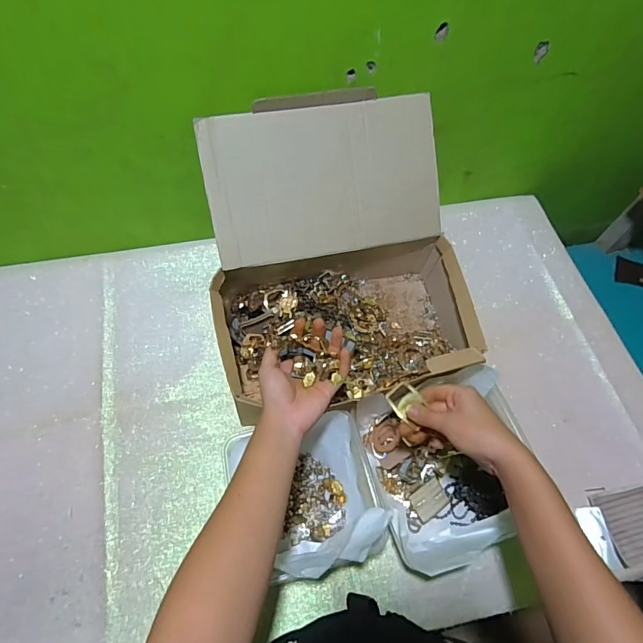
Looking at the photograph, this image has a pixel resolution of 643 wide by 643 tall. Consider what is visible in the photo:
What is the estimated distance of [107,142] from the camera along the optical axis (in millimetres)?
544

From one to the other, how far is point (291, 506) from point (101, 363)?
1.108 feet

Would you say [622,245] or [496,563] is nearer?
[496,563]

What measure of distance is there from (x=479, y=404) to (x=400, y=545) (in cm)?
20.1

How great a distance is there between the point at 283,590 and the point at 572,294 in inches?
24.10

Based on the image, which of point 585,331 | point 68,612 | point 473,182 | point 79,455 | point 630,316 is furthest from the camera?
point 630,316

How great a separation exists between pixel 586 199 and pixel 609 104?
8.24 inches

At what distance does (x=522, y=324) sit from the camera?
26.72 inches

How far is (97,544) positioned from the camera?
0.50 m

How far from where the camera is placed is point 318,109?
551mm

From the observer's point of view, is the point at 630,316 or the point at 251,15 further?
the point at 630,316

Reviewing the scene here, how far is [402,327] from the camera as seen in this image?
0.65 m

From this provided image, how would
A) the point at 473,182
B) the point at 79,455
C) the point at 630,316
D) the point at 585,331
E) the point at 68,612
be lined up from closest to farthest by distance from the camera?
1. the point at 68,612
2. the point at 79,455
3. the point at 585,331
4. the point at 473,182
5. the point at 630,316

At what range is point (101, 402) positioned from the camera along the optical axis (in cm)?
57.8

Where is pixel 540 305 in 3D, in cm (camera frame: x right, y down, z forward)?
(35.8, -2.6, 68.8)

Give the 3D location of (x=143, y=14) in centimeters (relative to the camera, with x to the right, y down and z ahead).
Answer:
(-18.8, -32.4, 44.3)

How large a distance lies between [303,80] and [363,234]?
0.676ft

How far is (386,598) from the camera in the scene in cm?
48.6

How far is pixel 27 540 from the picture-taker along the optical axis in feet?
1.62

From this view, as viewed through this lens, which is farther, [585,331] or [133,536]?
[585,331]

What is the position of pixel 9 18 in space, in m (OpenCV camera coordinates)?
(-0.305, -0.296, 0.411)

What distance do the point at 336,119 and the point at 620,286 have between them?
72.8 centimetres

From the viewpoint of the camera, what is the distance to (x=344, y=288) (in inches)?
26.07
